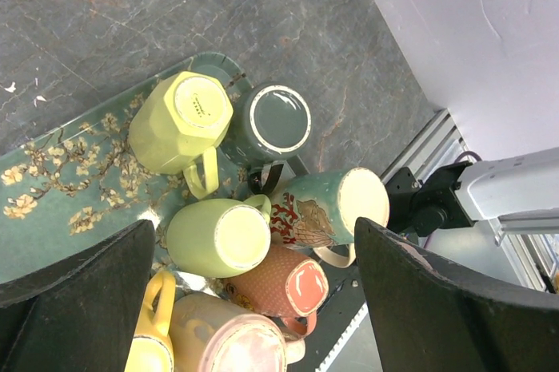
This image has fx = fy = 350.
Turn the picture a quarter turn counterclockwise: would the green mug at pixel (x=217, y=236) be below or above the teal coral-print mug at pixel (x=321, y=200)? Below
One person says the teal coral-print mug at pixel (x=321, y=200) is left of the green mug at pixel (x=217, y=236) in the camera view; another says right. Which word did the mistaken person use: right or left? Left
